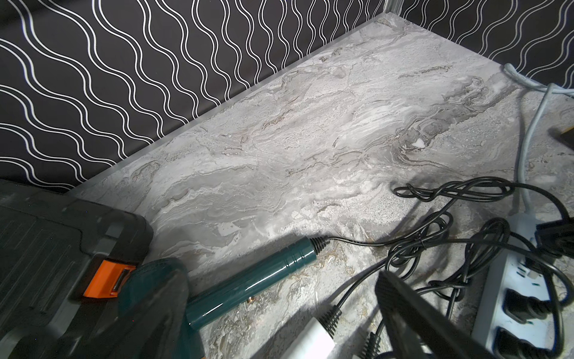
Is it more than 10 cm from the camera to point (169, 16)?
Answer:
yes
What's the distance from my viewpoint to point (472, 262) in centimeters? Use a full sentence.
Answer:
The estimated depth of point (472, 262) from the camera is 24.3 cm.
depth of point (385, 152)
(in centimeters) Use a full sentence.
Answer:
From where the picture was taken, point (385, 152) is about 35.4 cm away.
